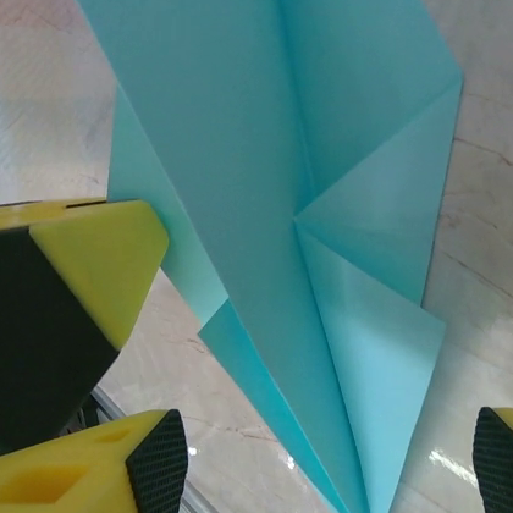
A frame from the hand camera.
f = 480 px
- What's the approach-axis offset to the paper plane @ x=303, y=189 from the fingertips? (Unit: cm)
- ~5.1 centimeters
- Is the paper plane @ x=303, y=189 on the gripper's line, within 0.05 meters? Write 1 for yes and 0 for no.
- 1
